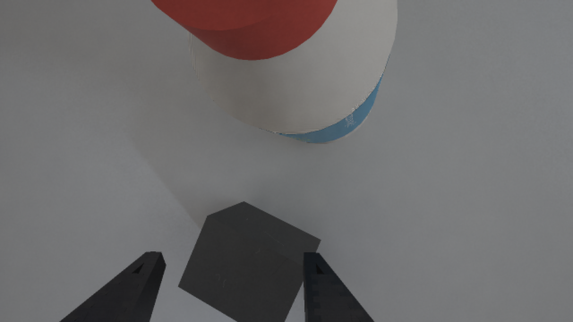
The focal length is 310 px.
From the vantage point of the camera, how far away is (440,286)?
0.138 metres

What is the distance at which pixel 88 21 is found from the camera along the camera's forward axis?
6.97 inches

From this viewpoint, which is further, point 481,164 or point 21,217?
point 21,217

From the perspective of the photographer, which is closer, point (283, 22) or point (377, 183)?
point (283, 22)

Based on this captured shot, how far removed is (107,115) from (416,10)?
0.550 ft

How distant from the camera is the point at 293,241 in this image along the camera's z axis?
13.1 cm

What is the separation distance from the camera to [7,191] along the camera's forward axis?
7.53 inches

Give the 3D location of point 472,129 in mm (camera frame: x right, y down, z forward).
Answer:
(80, -14, 135)

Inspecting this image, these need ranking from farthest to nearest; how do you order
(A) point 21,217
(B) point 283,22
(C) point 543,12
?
(A) point 21,217 → (C) point 543,12 → (B) point 283,22

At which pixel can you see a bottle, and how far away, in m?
[290, 60], 0.055 m

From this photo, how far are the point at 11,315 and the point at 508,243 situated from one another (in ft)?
0.909

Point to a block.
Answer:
(248,264)

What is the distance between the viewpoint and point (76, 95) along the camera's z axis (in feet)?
0.589

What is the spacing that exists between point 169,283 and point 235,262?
7.3 centimetres

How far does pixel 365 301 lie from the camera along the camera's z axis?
14.6cm

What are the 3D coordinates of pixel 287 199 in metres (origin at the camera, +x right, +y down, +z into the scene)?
(0.001, 0.019, 0.153)

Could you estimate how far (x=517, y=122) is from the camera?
0.131 m

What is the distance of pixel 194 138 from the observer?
164mm

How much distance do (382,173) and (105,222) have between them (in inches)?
6.03
